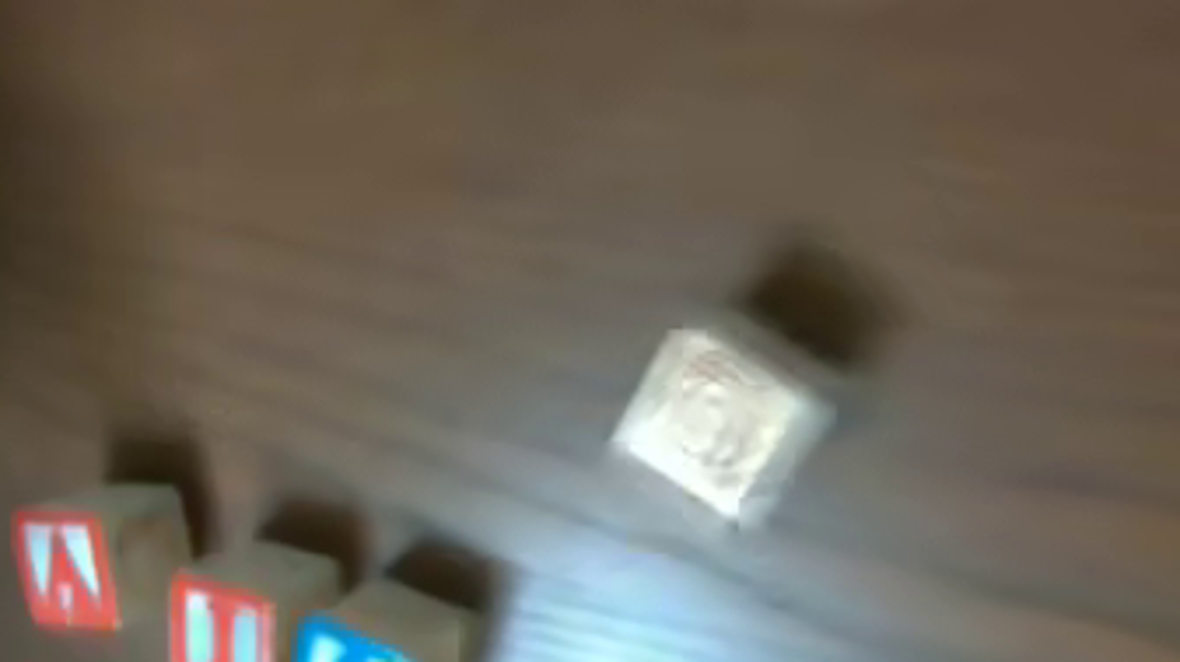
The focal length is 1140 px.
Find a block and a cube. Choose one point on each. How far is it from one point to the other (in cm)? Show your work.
Block: at (103, 541), depth: about 28.8 cm
Cube: at (383, 646), depth: about 26.7 cm
Gap in the image plane: about 8.0 cm
Depth gap = 28.8 - 26.7 = 2.1 cm
Straight-line distance = sqrt(gap in the image plane^2 + depth gap^2) = sqrt(8.0^2 + 2.1^2) = 8.3 cm
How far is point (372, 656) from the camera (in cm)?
26.7
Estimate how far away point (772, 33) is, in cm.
23.4
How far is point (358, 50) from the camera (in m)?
0.266
